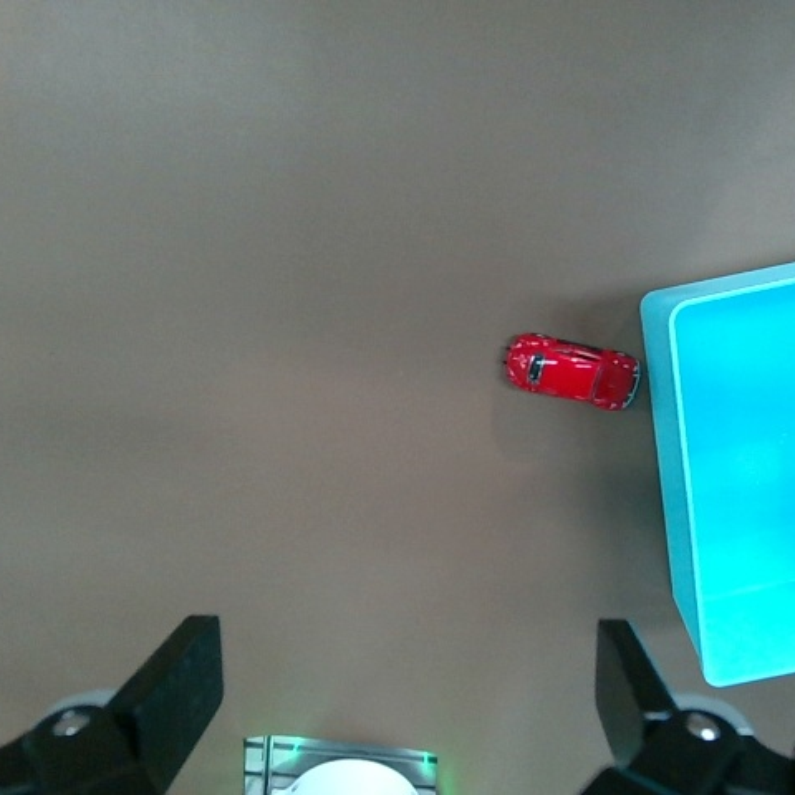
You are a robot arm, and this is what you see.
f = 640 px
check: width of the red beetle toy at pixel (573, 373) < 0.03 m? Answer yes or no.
No.
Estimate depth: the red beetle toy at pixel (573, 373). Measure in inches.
About 20.0 in from the camera.
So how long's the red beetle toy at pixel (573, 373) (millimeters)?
That's around 113 mm.
